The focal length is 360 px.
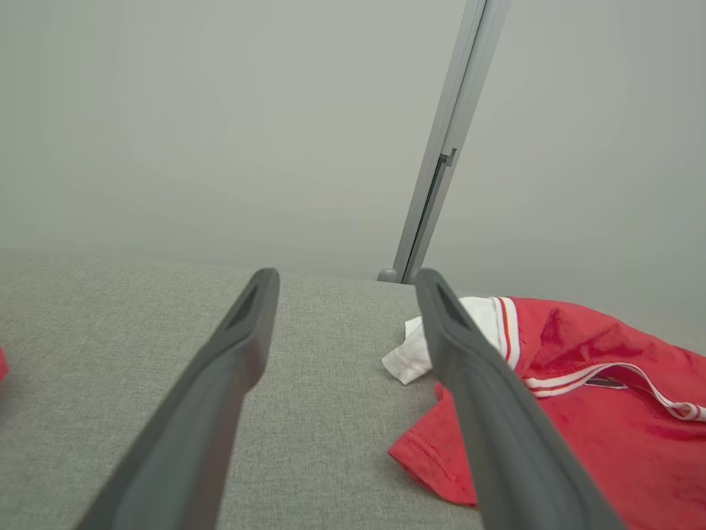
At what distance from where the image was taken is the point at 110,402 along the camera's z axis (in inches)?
9.02

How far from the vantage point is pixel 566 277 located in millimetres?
815

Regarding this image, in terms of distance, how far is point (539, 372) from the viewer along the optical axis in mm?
307

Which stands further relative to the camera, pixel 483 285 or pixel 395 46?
pixel 483 285

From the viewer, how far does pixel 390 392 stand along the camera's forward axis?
276mm

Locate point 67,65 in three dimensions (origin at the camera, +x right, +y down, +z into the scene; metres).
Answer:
(-0.447, -0.312, 0.539)

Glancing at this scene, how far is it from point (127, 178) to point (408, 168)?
50.7cm

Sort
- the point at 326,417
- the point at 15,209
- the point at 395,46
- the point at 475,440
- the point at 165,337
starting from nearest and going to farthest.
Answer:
the point at 475,440
the point at 326,417
the point at 165,337
the point at 395,46
the point at 15,209

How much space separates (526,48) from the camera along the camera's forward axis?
23.07 inches

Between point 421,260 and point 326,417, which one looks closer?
point 326,417

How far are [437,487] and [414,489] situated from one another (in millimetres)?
14

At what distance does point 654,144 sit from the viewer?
67.5 cm

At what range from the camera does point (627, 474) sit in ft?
0.782

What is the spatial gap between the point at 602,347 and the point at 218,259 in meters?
0.637

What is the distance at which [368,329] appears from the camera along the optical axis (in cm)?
34.7

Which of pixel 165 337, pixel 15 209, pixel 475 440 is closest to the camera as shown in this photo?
pixel 475 440

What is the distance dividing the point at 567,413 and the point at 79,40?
2.577ft

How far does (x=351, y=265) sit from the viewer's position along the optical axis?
0.756 m

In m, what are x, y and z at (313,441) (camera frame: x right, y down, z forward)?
(-0.024, 0.111, 0.230)

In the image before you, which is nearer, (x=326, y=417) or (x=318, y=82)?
(x=326, y=417)

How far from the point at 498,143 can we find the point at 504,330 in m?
0.500

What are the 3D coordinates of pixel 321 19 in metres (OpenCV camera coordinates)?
(-0.048, -0.383, 0.543)

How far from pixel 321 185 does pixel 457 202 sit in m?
0.273
